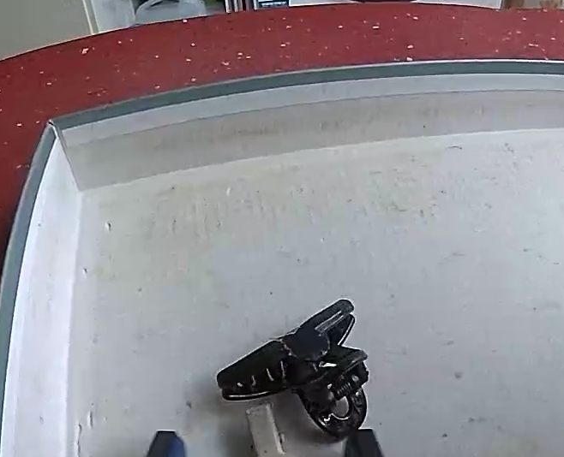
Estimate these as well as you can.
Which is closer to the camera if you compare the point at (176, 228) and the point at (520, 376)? point at (520, 376)
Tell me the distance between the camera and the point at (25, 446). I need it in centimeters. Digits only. 11.1
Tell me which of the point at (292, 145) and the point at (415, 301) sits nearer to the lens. point at (415, 301)
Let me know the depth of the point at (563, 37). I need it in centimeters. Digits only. 30.2
